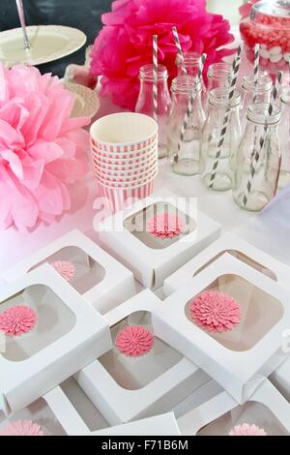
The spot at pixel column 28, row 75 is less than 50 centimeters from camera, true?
No.
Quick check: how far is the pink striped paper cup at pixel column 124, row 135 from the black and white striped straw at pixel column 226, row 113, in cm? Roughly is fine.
About 14 centimeters.
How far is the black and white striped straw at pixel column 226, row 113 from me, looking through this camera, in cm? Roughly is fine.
About 93 centimeters.
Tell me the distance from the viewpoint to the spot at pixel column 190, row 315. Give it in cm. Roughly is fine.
About 76 centimeters.
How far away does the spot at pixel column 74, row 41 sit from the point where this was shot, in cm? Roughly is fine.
About 137 centimeters.
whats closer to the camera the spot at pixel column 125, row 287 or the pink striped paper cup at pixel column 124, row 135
The spot at pixel column 125, row 287.
